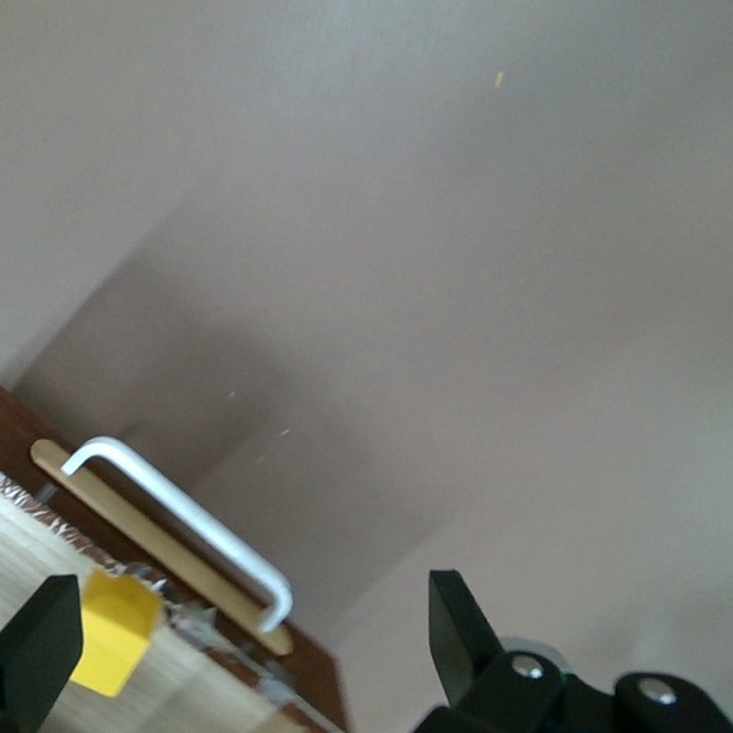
Query: Does reaching the yellow block mean moving the hand left or right? Answer in a sentence.
Result: To bring the tool in line with the yellow block, nudge it left.
Query: lateral offset of the white handle from the gripper fingers? No need to be exact. Answer in a sentence.
Result: I need to move sideways to line up with the white handle, and the move is 4 inches left.
Query: How far forward until the jaws are level with the white handle? No need to be exact. Answer in a sentence.
Result: Along the tool axis, the white handle sits beyond the tool tip by 7 inches.
Query: Along the gripper's pointing direction, would the yellow block lie beyond a 9 inches advance?
Result: no
Query: in the cam frame, jaws up or down toward the yellow block
Answer in a sentence.
Result: Going by the hand-eye camera, the hand must shift toward the yellow block down.
